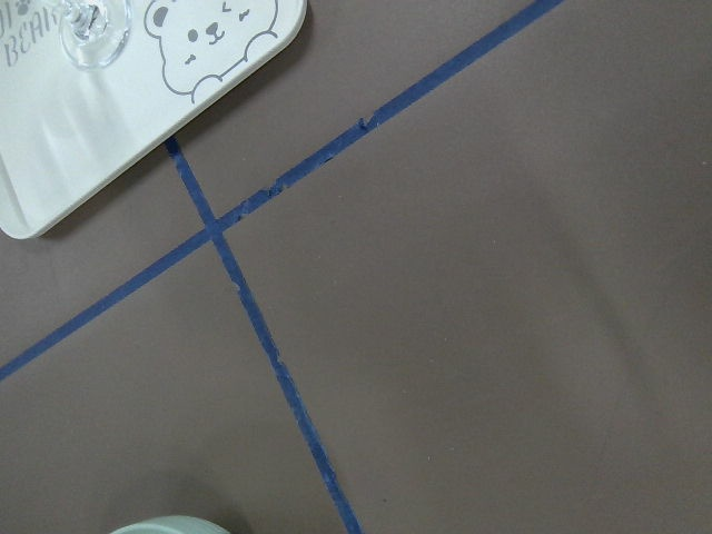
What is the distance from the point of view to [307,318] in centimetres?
34.2

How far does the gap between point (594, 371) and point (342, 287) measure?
15.6 cm

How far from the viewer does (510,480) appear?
0.299m

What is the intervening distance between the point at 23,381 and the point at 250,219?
0.246m

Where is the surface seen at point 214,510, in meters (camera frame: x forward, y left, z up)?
(0.361, 0.101, -0.172)

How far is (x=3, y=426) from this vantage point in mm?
428

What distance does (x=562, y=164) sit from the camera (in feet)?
0.963

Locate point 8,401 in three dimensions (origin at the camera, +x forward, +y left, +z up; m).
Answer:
(0.427, 0.291, -0.113)

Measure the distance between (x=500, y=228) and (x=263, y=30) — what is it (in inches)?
8.31

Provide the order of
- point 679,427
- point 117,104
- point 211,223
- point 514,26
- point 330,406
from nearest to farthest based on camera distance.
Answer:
point 679,427 < point 514,26 < point 330,406 < point 211,223 < point 117,104

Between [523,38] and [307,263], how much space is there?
190mm

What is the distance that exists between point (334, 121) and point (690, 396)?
26.1cm

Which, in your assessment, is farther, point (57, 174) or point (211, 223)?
point (57, 174)

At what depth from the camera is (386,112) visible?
32.8 cm

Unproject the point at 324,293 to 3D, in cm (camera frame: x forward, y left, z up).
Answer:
(33.9, 2.2, -1.8)

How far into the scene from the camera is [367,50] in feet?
1.091

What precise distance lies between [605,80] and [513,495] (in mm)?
242

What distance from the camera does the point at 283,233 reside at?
349 mm

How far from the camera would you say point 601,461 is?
0.284 m

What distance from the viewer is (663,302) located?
27.6cm

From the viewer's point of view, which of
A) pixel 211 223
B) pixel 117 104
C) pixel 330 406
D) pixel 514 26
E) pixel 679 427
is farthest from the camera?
pixel 117 104

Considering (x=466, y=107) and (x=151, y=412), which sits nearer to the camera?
(x=466, y=107)

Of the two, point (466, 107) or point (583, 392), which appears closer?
point (583, 392)
